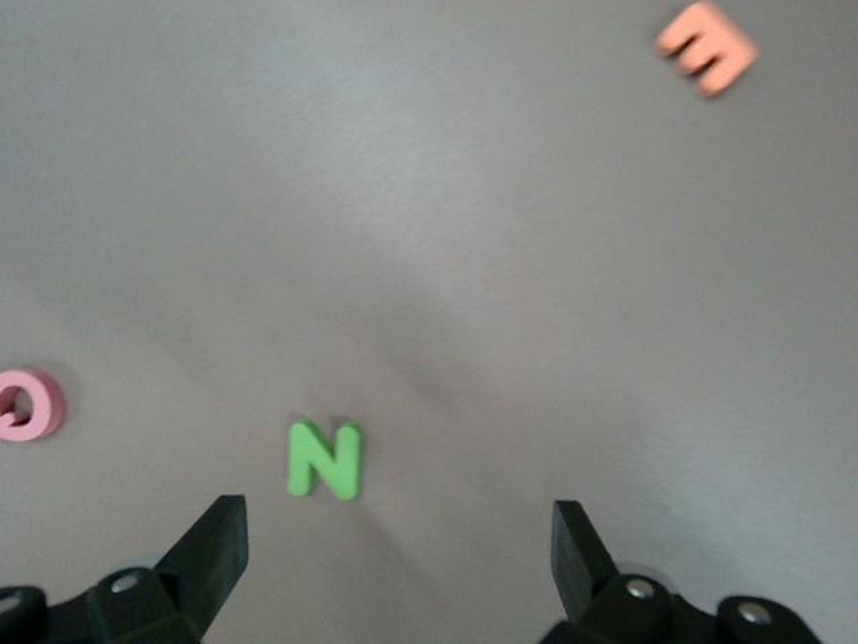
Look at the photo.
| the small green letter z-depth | 22.0 centimeters |
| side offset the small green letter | 3.0 centimeters to the left |
